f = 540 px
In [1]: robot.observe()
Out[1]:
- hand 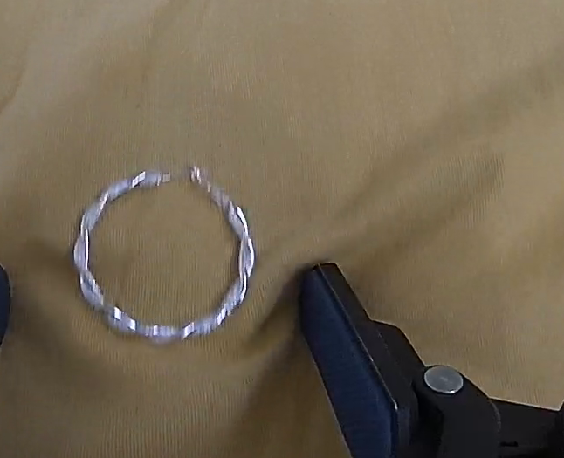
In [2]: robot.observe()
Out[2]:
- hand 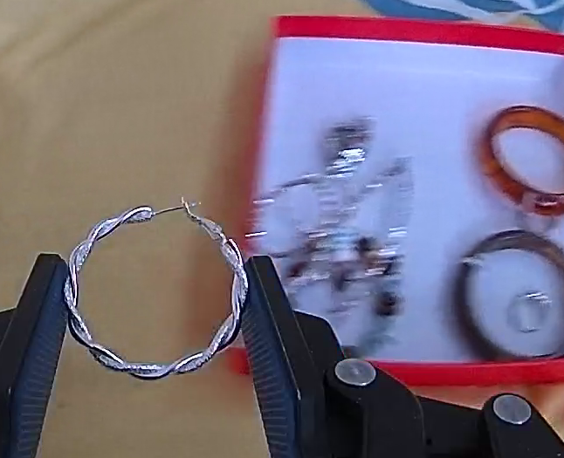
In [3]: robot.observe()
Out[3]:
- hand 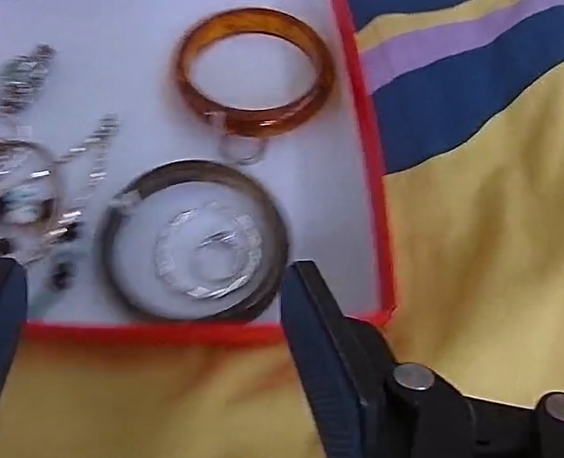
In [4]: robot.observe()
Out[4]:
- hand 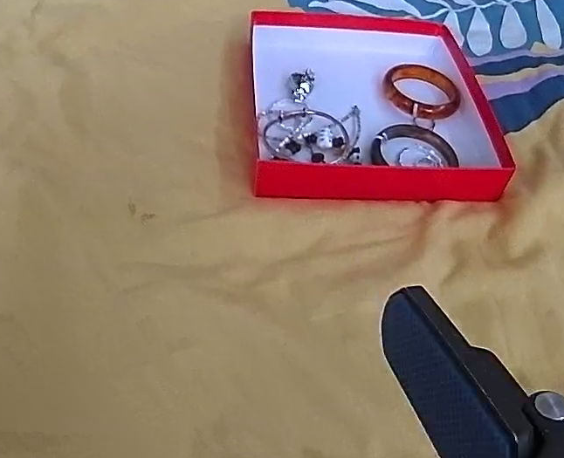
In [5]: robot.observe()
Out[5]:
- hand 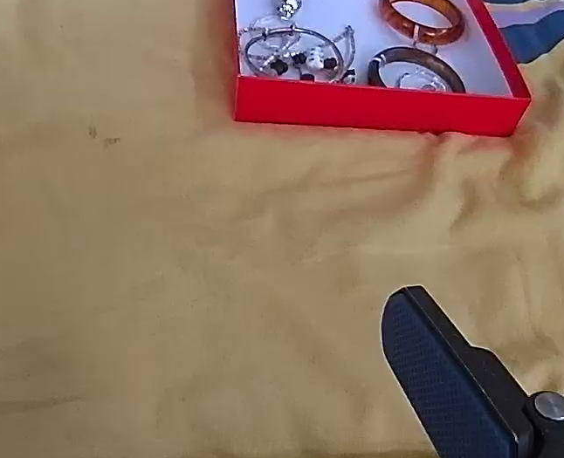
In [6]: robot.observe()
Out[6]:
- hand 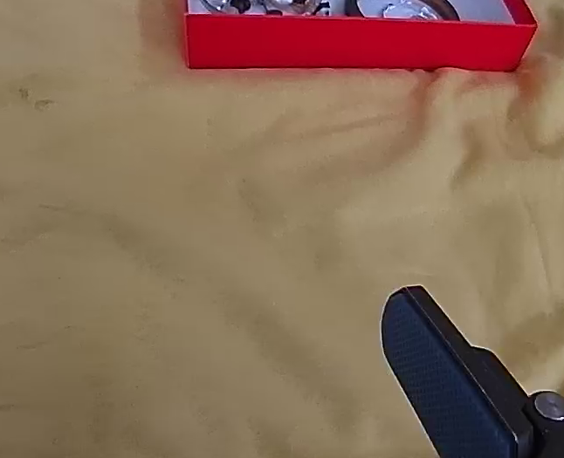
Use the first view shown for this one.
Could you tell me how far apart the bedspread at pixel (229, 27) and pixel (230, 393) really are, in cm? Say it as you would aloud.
nine centimetres
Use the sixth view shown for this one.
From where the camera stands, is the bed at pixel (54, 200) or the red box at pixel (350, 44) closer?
the bed
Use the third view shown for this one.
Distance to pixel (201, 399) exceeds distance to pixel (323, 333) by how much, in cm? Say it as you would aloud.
nine centimetres
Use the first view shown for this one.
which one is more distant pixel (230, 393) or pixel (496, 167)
pixel (496, 167)
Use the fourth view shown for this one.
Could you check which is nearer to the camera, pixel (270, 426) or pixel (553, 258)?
pixel (270, 426)
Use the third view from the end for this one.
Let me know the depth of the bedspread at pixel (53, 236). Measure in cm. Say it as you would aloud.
thirty-four centimetres
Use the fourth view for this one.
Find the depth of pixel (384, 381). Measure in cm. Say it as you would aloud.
thirty-one centimetres
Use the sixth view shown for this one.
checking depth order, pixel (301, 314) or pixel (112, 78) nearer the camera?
pixel (301, 314)
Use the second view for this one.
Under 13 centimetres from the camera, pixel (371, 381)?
yes
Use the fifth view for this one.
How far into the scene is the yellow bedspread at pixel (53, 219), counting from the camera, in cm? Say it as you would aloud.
twenty-six centimetres
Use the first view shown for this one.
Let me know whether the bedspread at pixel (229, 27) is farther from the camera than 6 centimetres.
yes
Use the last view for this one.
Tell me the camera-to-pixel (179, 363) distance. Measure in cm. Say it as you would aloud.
nineteen centimetres
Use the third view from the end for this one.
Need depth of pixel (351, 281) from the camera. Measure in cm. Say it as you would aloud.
thirty-five centimetres
